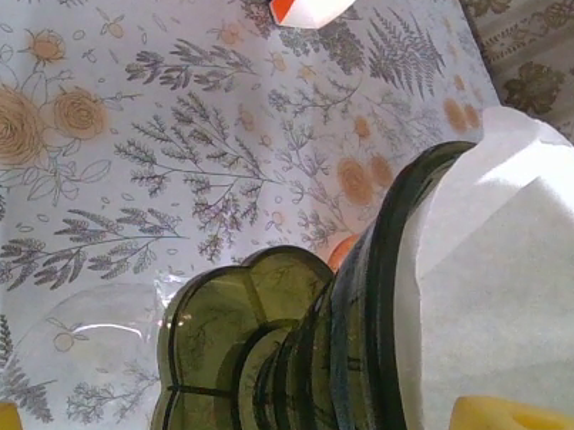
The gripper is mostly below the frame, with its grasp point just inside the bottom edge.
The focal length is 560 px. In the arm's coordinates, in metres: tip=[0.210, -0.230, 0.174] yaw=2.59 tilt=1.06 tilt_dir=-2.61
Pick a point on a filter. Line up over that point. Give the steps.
Filter: pixel (543, 292)
Where the gripper would land: (237, 424)
Error right in the image ≈ 0.068 m
Error up in the image ≈ 0.029 m
Image right, in the arm's axes = (cos(yaw), sin(yaw)) = (cos(2.59), sin(2.59)) = (-0.852, 0.524)
Image up, in the arm's axes = (-sin(yaw), cos(yaw)) = (-0.524, -0.852)
Move = error right · image right + error up · image up = 0.068 · (-0.852, 0.524) + 0.029 · (-0.524, -0.852) = (-0.073, 0.011) m
Goal = tip + move = (0.210, -0.230) + (-0.073, 0.011) = (0.137, -0.219) m
Distance to move = √((-0.073)² + 0.011²) = 0.074 m
Lined up before moving (within 0.02 m)? 0.074 ≥ 0.02, so no
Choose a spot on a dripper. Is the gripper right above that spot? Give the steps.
Dripper: pixel (336, 422)
Where the gripper would land: (237, 424)
Error right in the image ≈ 0.014 m
Error up in the image ≈ 0.000 m
Image right, in the arm's axes = (cos(yaw), sin(yaw)) = (cos(2.59), sin(2.59)) = (-0.852, 0.524)
Image up, in the arm's axes = (-sin(yaw), cos(yaw)) = (-0.524, -0.852)
Move = error right · image right + error up · image up = 0.014 · (-0.852, 0.524) + 0.000 · (-0.524, -0.852) = (-0.012, 0.007) m
Goal = tip + move = (0.210, -0.230) + (-0.012, 0.007) = (0.198, -0.223) m
Distance to move = √((-0.012)² + 0.007²) = 0.014 m
Lined up (within 0.02 m)? 0.014 < 0.02, so yes
